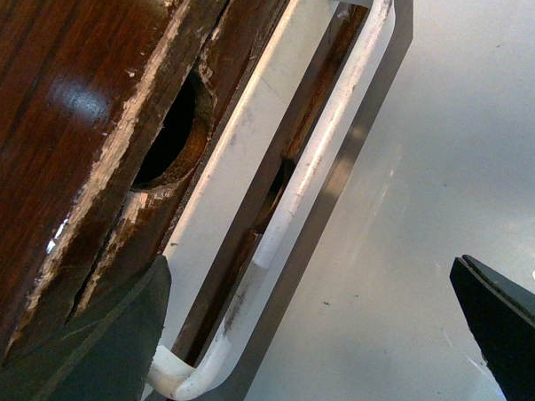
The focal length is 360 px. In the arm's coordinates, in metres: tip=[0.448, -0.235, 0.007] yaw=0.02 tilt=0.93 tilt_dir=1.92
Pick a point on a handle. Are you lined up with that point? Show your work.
Handle: pixel (328, 137)
Where the gripper would land if lowered vertically: (382, 300)
Error right in the image ≈ 0.007 m, ignoring height (the point only appears left of the landing spot because of the viewpoint)
Error up in the image ≈ 0.043 m
Image right, in the arm's axes = (cos(yaw), sin(yaw)) = (cos(0.02), sin(0.02)) = (1.000, 0.020)
Image up, in the arm's axes = (-sin(yaw), cos(yaw)) = (-0.020, 1.000)
Move = error right × image right + error up × image up = 0.007 × (1.000, 0.020) + 0.043 × (-0.020, 1.000) = (0.006, 0.043) m
Target = tip + move = (0.448, -0.235) + (0.006, 0.043) = (0.454, -0.192) m
Length of the move = √(0.006² + 0.043²) = 0.043 m
Lined up (within 0.02 m)? 0.043 ≥ 0.02, so no
